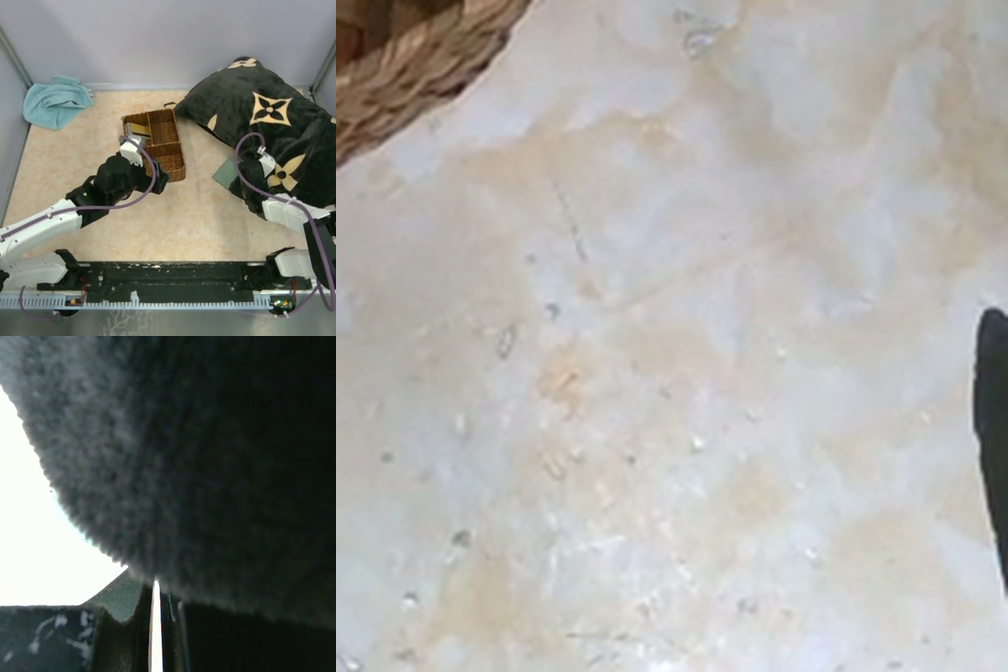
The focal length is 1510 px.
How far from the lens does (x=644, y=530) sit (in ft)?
1.07

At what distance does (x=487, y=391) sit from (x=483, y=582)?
39 mm

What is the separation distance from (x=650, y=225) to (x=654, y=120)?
0.02m

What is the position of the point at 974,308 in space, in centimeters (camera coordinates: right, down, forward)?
(7.1, -0.7, 36.8)

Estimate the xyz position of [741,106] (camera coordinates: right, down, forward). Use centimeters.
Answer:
(1.6, -5.4, 35.1)

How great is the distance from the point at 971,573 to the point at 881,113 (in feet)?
0.36

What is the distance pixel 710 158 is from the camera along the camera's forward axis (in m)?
0.35

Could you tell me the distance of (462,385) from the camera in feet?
1.03

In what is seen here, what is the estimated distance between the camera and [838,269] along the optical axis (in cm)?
35.4

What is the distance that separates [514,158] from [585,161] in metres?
0.02

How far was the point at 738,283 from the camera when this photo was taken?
0.34 metres

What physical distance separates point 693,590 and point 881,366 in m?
0.07

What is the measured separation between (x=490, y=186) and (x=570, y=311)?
32mm

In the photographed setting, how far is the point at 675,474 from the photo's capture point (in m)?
0.33

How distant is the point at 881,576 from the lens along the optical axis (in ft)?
1.14

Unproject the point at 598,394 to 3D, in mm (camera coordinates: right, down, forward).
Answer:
(-16, 12, 327)

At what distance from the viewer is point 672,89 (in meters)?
0.34

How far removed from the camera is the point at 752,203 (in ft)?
1.14
